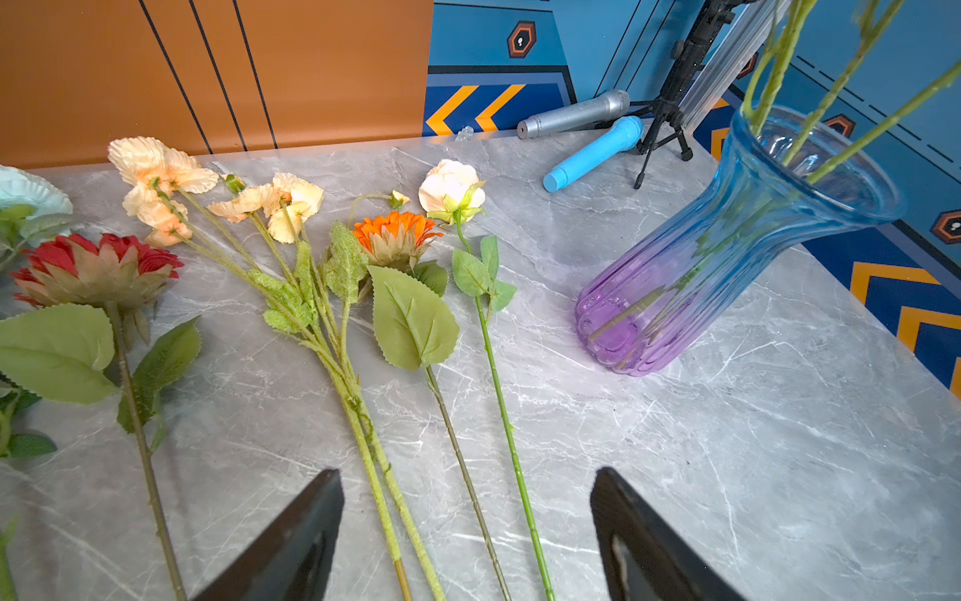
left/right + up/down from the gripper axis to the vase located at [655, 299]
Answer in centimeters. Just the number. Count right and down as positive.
+15.6, +4.3

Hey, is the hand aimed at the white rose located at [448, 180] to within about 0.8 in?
no

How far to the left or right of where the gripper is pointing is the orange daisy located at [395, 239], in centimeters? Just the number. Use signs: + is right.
-6.7

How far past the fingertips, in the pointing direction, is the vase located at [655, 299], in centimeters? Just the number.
18.9

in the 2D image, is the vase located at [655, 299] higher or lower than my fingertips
higher

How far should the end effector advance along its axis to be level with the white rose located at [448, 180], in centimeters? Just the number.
33.0

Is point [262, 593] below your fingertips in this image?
yes

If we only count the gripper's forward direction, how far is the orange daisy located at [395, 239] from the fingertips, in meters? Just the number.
0.227

